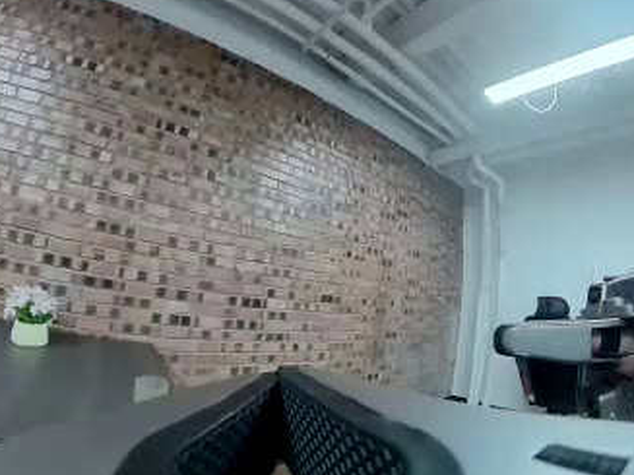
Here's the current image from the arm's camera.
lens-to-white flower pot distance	29.4 inches
